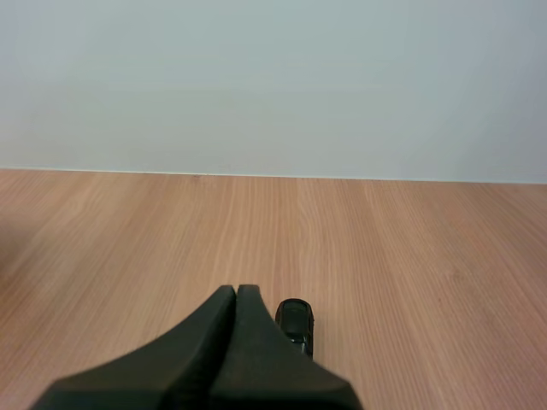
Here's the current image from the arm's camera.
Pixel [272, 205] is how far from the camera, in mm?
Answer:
Somewhere near 382 millimetres.
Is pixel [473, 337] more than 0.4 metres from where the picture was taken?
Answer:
No
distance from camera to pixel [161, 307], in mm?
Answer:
Its depth is about 265 millimetres.
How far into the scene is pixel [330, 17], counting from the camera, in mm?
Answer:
330 millimetres from the camera.
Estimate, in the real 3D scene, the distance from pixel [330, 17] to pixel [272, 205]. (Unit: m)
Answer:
Roughly 0.20 metres.
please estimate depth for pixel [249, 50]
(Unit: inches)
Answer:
The depth is 14 inches.
